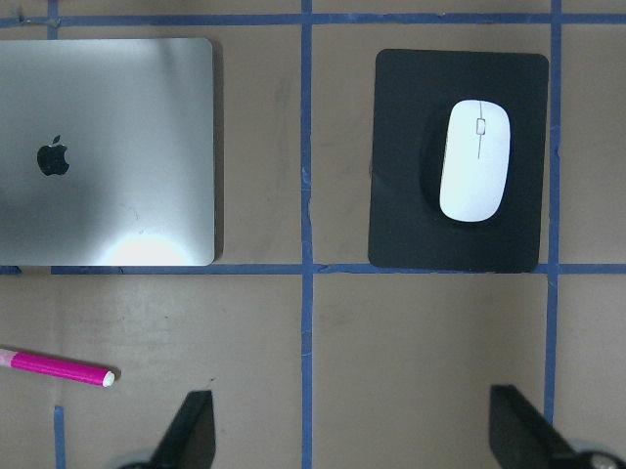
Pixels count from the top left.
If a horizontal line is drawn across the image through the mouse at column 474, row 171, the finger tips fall below it.
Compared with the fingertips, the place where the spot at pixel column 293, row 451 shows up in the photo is lower.
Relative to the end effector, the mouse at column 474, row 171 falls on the right.
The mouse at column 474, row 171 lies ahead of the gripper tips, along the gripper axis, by 26.5 centimetres.
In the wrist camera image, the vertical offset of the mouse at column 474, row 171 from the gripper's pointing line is 8.6 centimetres up.
